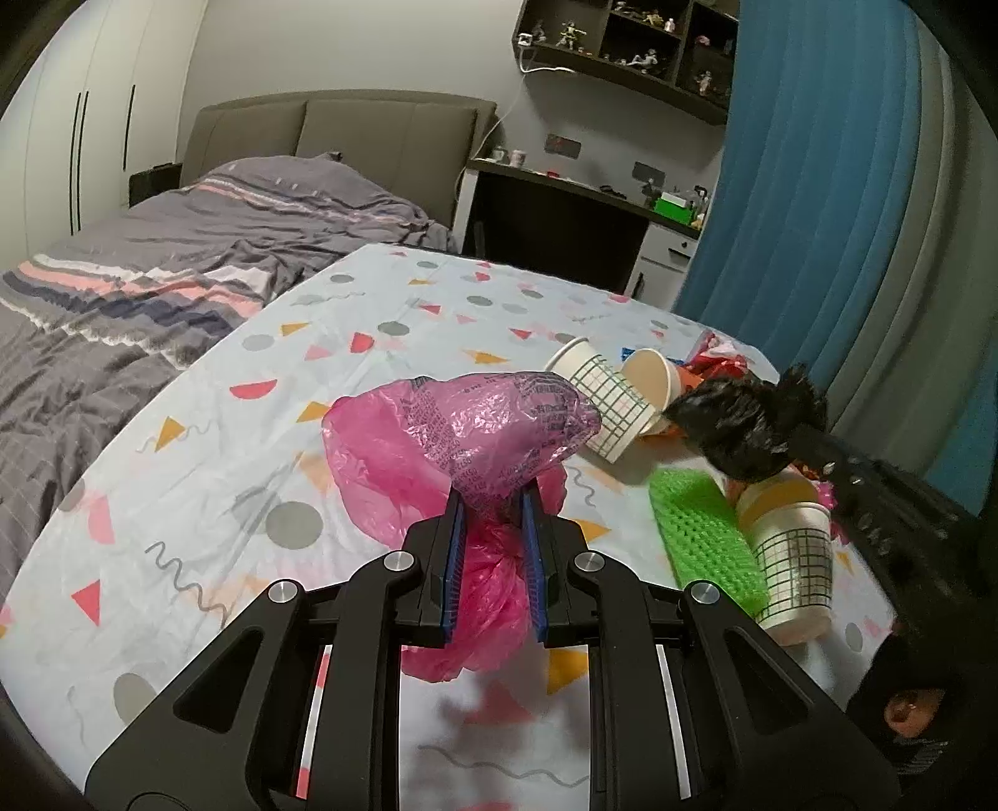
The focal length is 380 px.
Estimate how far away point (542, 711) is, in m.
0.128
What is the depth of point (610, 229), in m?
1.416
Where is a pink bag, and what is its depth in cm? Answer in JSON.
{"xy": [400, 440], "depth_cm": 11.9}
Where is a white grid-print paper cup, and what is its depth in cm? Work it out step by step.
Pixel: (625, 412)
Edge pixels: (553, 357), (634, 439)
Apparent size = √((634 − 553)² + (439 − 357)²) = 115 px
True size ≈ 8.3 cm
Depth = focal length × true size ÷ apparent size = 380 × 8.3 ÷ 115 = 27.4 cm
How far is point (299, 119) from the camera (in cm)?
136.4
